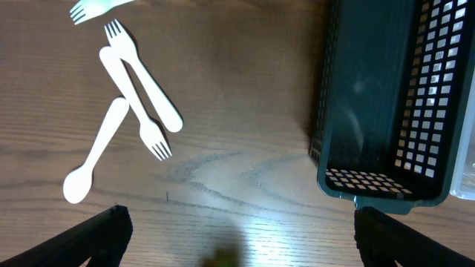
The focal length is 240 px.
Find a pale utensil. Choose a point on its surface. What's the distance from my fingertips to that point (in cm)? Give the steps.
Where the fingertips would meet: at (237, 219), depth ≈ 9.5 cm
Pale utensil: at (78, 181), depth ≈ 32.2 cm
Forward = object depth - fingertip depth = 32.2 - 9.5 = 22.7 cm
Right of the fingertips ≈ -21.7 cm
Down from the fingertips ≈ 3.1 cm
Distance = sqrt(forward^2 + right^2 + down^2) = sqrt(22.7^2 + (-21.7)^2 + 3.1^2) = 31.6 cm
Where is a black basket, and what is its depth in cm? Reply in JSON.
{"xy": [399, 63], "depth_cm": 30.1}
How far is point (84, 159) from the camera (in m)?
0.32
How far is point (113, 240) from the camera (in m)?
0.08
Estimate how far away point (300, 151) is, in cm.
31.6
